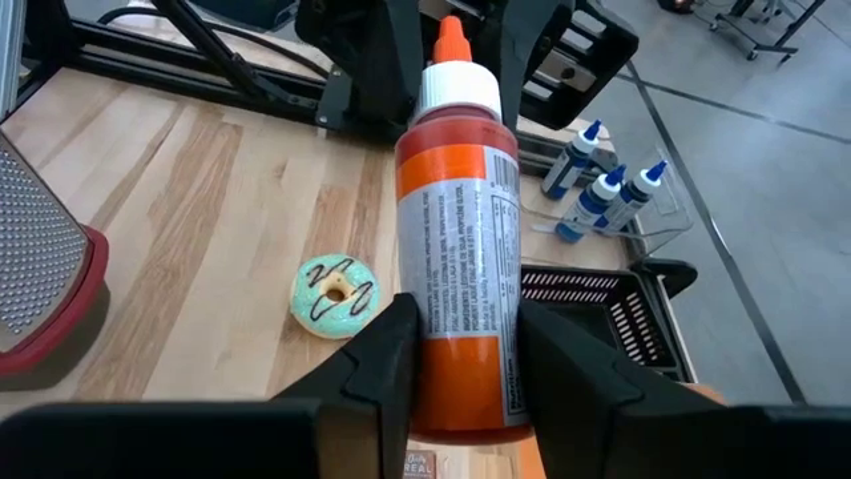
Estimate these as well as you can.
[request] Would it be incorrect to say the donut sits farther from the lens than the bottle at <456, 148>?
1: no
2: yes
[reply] 1
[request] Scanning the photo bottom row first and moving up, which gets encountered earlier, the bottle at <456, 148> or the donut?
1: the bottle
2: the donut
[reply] 2
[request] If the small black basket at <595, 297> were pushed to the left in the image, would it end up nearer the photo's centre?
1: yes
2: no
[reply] 1
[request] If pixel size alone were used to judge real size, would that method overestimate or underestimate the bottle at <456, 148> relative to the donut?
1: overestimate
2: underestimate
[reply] 1
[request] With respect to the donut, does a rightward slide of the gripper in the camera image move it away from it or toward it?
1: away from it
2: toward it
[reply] 1
